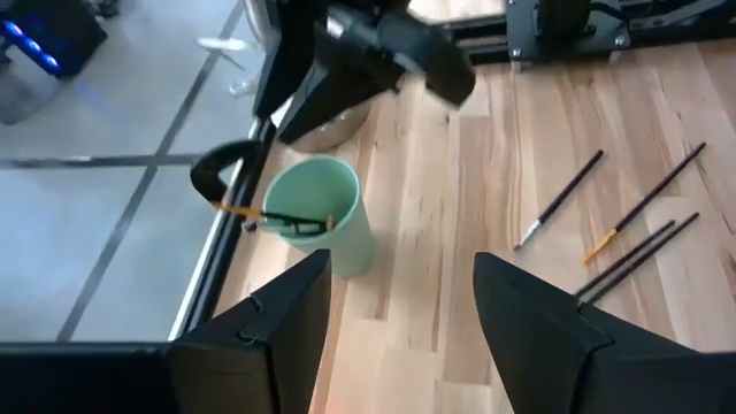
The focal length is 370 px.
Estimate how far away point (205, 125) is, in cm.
194.5
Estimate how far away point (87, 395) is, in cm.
3.6
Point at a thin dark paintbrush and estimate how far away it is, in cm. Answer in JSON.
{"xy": [679, 229], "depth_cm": 31.4}
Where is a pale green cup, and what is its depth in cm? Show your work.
Position in the image: (313, 191)
Edges: (293, 165), (363, 272)
Size in the image = sqrt((363 - 293)^2 + (272 - 165)^2) = 128 px
Actual size ≈ 12.3 cm
Distance = focal length * actual size / size in the image = 370 * 12.3 / 128 = 35.6 cm
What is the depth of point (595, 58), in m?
0.43
